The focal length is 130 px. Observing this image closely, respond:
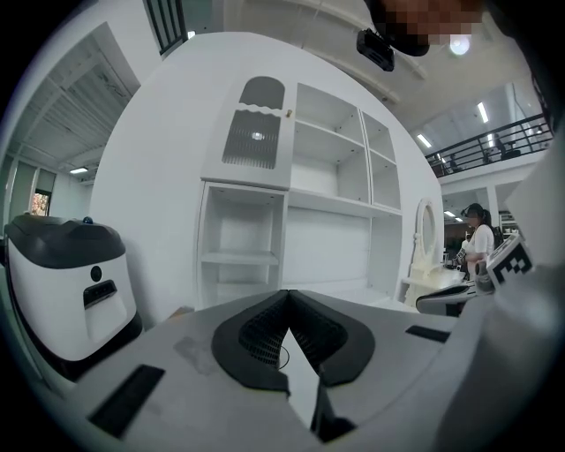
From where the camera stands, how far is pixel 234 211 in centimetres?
64.2

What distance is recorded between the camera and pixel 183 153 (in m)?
0.572

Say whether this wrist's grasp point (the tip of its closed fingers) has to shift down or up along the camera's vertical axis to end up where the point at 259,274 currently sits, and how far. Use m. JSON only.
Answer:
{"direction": "down", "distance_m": 0.197}

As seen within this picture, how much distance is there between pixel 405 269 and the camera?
3.123 feet

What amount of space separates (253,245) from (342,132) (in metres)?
0.890

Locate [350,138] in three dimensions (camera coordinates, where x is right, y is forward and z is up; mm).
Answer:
(384, 656, 516)

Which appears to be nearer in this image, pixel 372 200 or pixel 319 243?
pixel 372 200

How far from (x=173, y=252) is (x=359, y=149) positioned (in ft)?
3.602

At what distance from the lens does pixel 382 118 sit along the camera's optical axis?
3.218 ft

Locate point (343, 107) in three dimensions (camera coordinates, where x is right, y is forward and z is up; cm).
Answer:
(34.5, 59.6, 70.3)

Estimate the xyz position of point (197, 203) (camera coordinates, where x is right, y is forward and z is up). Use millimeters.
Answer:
(-277, 371, 70)

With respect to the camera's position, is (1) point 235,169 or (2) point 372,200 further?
(2) point 372,200

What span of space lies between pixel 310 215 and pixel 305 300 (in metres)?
0.669

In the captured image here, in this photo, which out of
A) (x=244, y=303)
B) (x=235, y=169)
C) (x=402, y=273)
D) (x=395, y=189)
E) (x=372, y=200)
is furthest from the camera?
(x=402, y=273)

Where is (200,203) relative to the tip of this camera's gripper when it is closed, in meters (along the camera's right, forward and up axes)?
(-0.272, 0.263, 0.123)

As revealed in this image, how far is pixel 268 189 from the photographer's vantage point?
1.407 ft

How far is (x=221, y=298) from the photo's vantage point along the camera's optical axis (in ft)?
1.770

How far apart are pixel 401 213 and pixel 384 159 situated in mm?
321

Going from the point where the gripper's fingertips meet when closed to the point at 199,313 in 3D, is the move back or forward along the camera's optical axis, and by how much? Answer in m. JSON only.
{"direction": "back", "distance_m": 0.046}

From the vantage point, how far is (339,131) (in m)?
0.758

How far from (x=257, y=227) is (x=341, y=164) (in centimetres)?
62.3

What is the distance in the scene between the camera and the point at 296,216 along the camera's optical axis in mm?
717

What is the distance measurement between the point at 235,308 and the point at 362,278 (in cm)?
96.1

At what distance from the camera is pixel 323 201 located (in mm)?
547

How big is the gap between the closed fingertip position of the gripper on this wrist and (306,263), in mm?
641

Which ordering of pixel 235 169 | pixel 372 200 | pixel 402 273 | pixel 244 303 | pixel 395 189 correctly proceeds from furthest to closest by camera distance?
1. pixel 402 273
2. pixel 395 189
3. pixel 372 200
4. pixel 235 169
5. pixel 244 303

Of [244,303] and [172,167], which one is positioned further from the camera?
[172,167]
